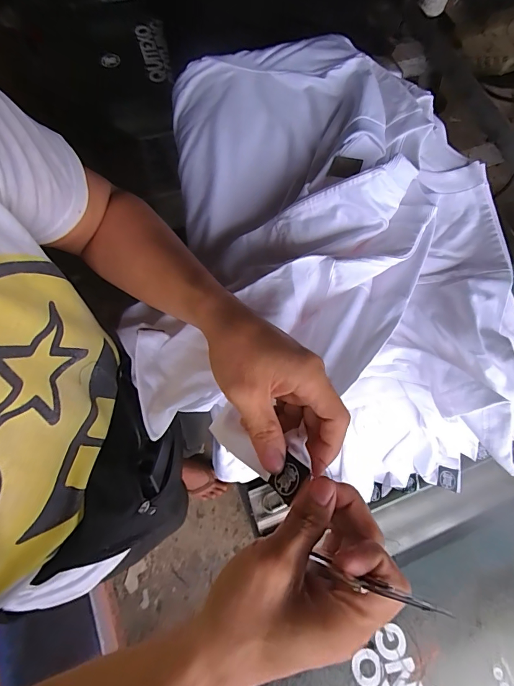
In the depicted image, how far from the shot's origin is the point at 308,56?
0.52 metres

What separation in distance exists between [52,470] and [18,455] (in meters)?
0.05

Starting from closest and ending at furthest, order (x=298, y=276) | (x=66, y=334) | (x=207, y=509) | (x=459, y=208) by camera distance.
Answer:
(x=66, y=334) < (x=298, y=276) < (x=459, y=208) < (x=207, y=509)

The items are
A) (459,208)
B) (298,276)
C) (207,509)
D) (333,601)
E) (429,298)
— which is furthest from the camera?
(207,509)

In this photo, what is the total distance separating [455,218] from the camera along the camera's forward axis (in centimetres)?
46.3

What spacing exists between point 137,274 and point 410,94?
1.501 feet

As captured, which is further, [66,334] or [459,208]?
[459,208]

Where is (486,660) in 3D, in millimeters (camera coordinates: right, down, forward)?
(259, 348, 465)

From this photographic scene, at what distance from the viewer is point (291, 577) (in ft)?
0.74

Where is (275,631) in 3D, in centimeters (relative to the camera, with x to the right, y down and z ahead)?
(1.0, 14.5, 21.4)

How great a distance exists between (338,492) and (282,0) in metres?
1.41

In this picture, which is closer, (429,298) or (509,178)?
(429,298)

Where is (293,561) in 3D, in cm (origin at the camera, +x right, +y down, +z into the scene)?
(2.1, 11.9, 22.9)

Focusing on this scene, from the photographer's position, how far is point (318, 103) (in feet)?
1.67

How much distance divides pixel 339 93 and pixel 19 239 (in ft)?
1.55

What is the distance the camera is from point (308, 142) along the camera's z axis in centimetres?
50.0

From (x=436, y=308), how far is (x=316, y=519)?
274mm

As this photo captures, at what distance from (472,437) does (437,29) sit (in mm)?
998

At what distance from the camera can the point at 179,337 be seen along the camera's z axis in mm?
390

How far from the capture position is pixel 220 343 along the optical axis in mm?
273

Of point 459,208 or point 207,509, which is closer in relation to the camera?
point 459,208

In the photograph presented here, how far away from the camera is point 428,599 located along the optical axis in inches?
18.87

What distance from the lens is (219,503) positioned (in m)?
1.36
